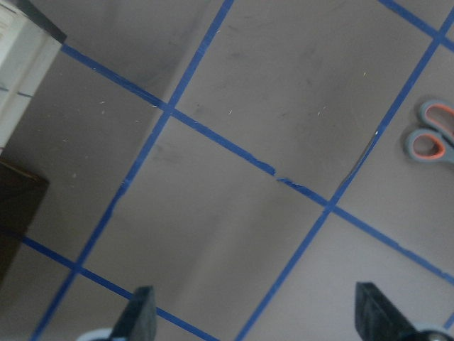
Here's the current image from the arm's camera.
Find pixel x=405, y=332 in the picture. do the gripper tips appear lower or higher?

Higher

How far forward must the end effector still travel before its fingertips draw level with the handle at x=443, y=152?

25.5 centimeters

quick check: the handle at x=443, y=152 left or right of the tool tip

Right

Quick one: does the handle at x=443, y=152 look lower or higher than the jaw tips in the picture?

Higher

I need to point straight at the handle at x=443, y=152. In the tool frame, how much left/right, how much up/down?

Right: 25.2 centimeters, then up: 5.7 centimeters

